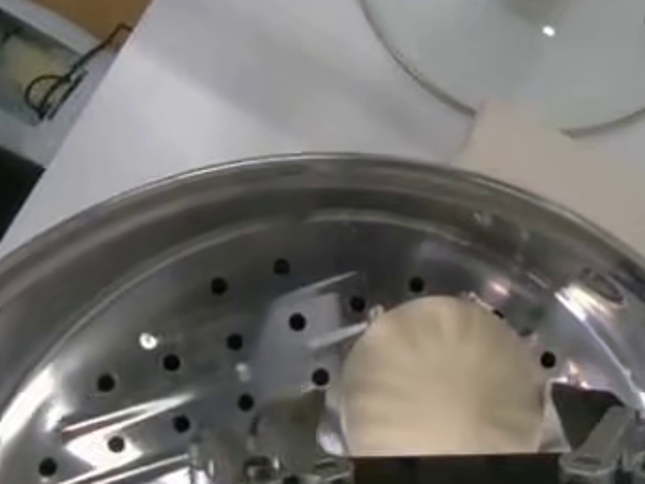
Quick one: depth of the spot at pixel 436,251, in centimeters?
Around 25.5 cm.
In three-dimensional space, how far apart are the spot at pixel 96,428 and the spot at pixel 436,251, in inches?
Around 6.2 in.
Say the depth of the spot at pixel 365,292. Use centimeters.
Around 26.2 cm.
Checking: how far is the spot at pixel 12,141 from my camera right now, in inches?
Around 37.2 in.
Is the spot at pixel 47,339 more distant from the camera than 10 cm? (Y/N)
Y.
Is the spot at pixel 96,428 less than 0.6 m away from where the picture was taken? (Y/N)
Y.
